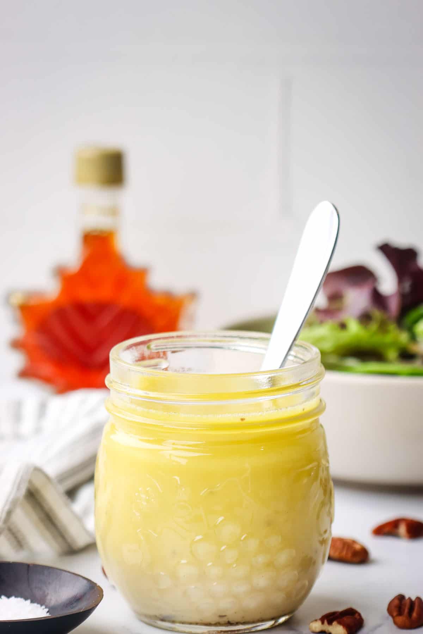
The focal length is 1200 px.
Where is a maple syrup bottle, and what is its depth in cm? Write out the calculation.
Location: (94, 292)
Endpoints: (71, 389), (120, 151)
Size in the image = sqrt((120 - 71)^2 + (389 - 151)^2) = 243 px
Real size ≈ 14.6 cm
Distance = focal length * real size / size in the image = 1200 * 14.6 / 243 = 72.1 cm
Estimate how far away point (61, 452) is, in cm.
54.2
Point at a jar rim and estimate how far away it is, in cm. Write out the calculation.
Location: (207, 381)
Endpoints: (111, 362), (319, 362)
Size in the image = 319 - 111 = 208 px
Real size ≈ 7.6 cm
Distance = focal length * real size / size in the image = 1200 * 7.6 / 208 = 43.8 cm
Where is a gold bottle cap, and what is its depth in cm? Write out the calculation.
Location: (99, 166)
Endpoints: (75, 165), (122, 167)
Size in the image = sqrt((122 - 75)^2 + (167 - 165)^2) = 47 px
Real size ≈ 2.9 cm
Distance = focal length * real size / size in the image = 1200 * 2.9 / 47 = 74.0 cm
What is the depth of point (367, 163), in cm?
82.4
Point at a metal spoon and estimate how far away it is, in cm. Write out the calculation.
Location: (303, 281)
Endpoints: (271, 369), (331, 204)
Size in the image = sqrt((331 - 271)^2 + (369 - 204)^2) = 176 px
Real size ≈ 6.3 cm
Distance = focal length * real size / size in the image = 1200 * 6.3 / 176 = 43.0 cm
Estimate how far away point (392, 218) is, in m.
0.834
